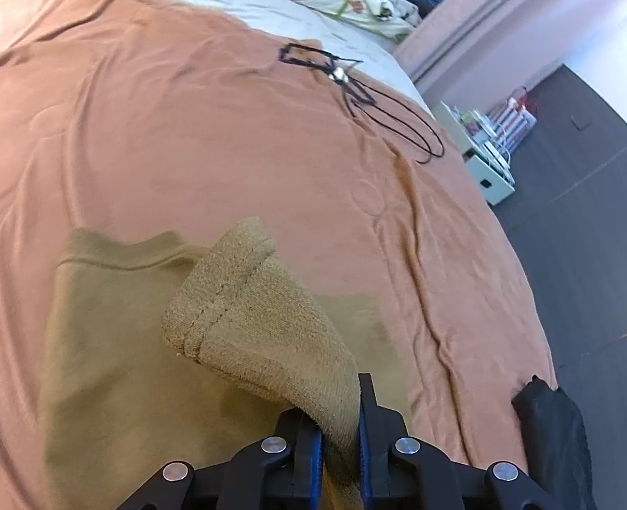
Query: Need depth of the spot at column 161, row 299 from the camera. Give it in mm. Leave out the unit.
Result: 186
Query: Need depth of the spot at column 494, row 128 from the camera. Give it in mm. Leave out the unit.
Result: 1284
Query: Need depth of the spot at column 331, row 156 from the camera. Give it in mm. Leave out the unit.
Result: 386
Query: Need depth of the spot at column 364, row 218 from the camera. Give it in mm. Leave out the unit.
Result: 365
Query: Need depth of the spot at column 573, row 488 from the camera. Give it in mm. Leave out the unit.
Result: 290
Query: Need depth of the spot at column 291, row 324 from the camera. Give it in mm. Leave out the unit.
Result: 103
